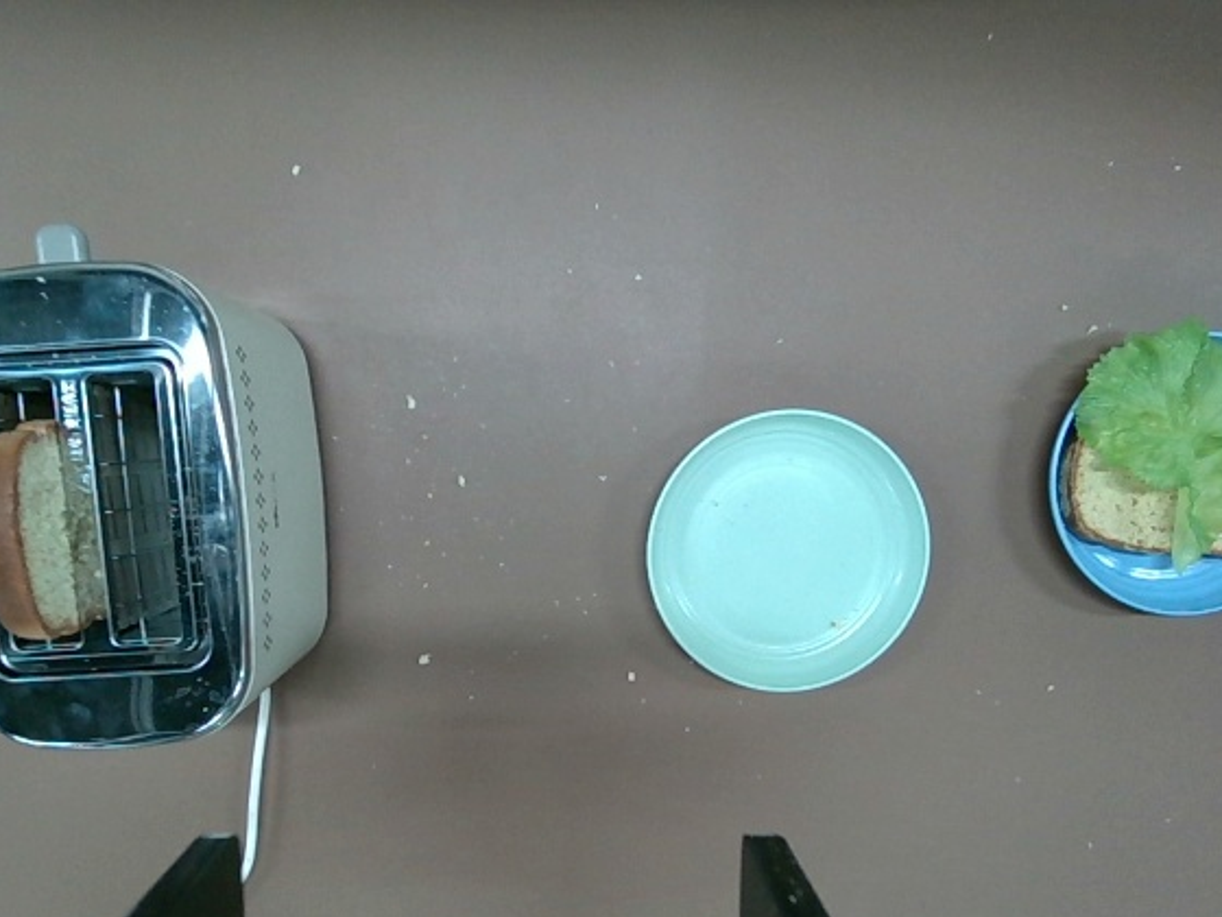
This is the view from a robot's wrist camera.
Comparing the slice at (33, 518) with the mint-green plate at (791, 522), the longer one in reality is the mint-green plate.
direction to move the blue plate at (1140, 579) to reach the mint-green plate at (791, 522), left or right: left
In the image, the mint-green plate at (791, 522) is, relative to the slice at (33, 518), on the right.
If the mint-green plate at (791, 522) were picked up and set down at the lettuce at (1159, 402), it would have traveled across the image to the right.
